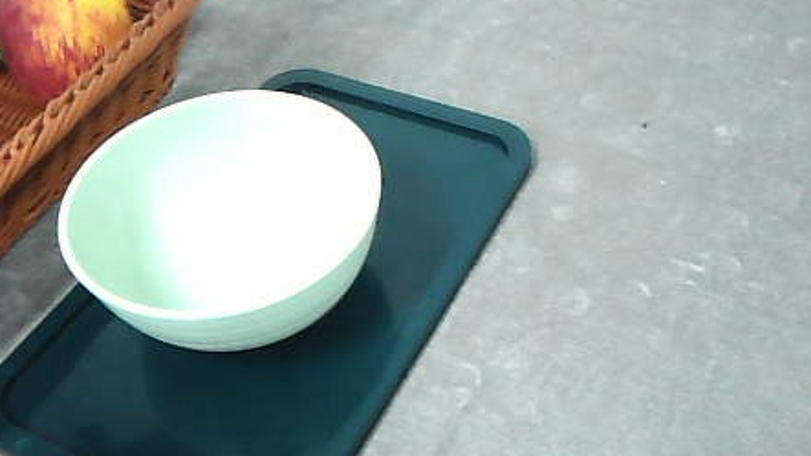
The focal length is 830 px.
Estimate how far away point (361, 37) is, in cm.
50.7
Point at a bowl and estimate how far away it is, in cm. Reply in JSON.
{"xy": [218, 220], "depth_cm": 39.9}
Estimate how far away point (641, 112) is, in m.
0.45
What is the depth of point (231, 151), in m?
0.40
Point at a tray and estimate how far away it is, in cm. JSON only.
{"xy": [194, 444], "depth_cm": 34.3}
